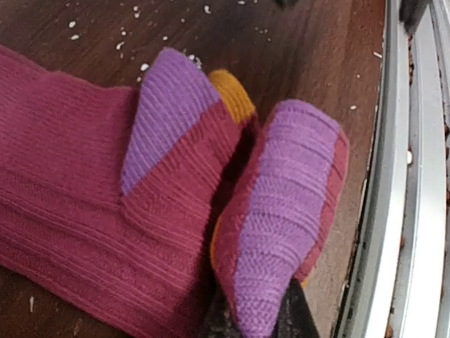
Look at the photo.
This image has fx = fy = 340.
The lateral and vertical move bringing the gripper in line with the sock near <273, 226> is 0.2 inches right and 1.0 inches up.
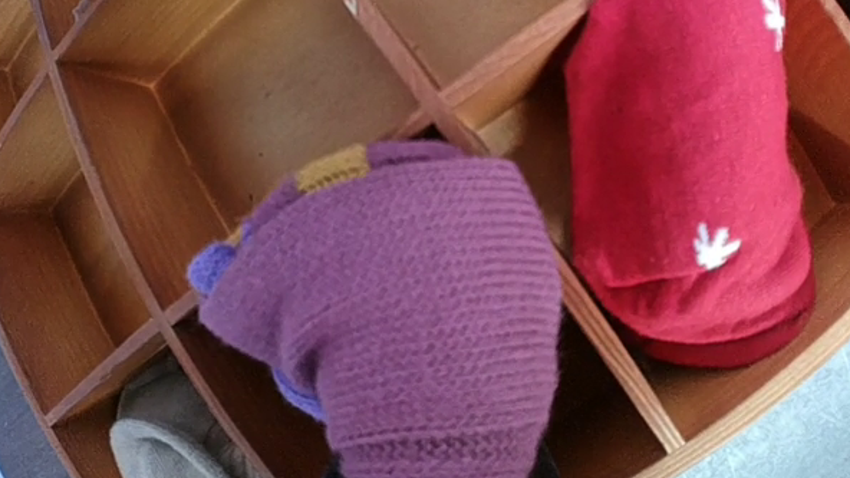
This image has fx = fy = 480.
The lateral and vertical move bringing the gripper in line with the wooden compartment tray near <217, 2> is 2.9 inches left and 3.1 inches up.
